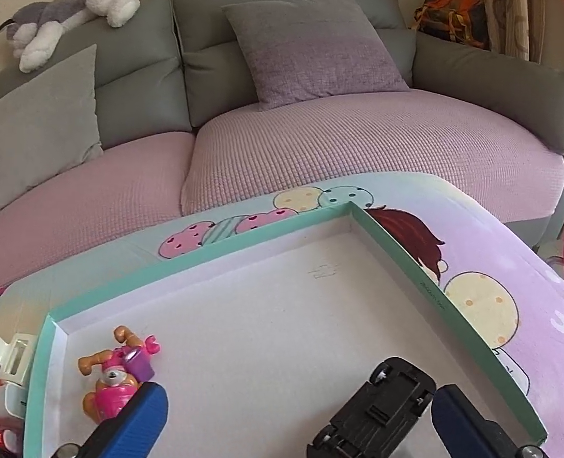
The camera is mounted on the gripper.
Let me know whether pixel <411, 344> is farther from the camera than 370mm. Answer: No
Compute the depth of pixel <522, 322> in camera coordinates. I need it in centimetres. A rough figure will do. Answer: Depth: 17cm.
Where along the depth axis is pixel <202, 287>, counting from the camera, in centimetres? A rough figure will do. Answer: Depth: 26cm.
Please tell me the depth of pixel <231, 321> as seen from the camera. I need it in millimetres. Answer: Around 222mm.
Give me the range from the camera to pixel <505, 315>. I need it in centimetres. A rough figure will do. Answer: It's about 18cm away.
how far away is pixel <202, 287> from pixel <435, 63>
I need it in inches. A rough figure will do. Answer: roughly 39in
